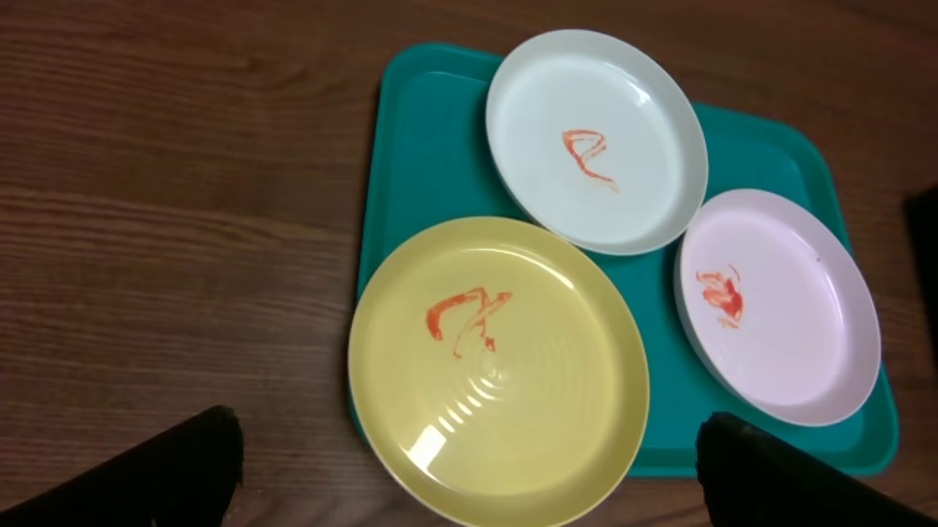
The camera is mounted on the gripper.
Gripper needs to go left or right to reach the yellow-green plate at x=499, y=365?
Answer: Right.
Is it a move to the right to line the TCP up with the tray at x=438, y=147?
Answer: No.
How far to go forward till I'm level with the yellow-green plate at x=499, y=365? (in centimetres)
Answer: 16.6 cm.
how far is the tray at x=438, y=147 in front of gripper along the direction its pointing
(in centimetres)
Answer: 27.9 cm.
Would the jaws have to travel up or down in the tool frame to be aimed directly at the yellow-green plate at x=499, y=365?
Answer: Down.
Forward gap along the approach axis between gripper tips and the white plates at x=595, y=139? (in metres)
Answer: 0.310 m.
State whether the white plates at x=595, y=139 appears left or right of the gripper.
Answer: Right.
